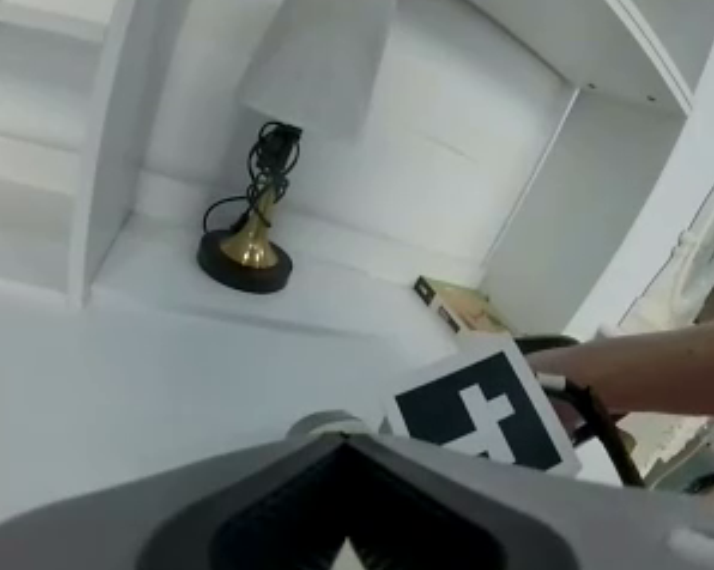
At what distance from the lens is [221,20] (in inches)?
15.51

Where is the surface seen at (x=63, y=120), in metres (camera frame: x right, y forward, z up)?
(-0.406, 0.383, 0.222)

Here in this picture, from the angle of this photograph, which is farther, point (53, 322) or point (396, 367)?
point (396, 367)

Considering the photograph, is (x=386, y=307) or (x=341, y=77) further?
(x=386, y=307)

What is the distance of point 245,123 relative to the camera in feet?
1.576

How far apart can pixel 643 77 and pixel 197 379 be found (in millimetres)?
695

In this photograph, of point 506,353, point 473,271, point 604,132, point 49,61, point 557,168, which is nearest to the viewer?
point 506,353

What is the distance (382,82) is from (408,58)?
5.8 cm

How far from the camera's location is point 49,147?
389 mm

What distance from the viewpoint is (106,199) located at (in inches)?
12.13

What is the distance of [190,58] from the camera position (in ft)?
1.341

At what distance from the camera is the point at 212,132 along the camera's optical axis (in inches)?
18.62

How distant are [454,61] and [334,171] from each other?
0.898ft

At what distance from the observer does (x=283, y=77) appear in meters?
0.314

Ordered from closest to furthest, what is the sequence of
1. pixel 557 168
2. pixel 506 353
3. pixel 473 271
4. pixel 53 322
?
pixel 506 353 < pixel 53 322 < pixel 557 168 < pixel 473 271

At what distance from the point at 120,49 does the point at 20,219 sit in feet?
0.928

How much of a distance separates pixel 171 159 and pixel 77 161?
13.7 centimetres

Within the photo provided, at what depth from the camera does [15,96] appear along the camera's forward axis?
0.339 m

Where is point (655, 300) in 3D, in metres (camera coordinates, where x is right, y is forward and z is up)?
(1.103, 1.139, -0.075)

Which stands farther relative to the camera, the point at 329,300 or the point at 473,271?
the point at 473,271

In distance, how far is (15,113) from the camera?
0.350 metres

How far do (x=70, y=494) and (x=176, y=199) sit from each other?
41.8 centimetres

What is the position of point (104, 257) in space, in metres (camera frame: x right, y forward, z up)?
(-0.287, 0.357, 0.028)
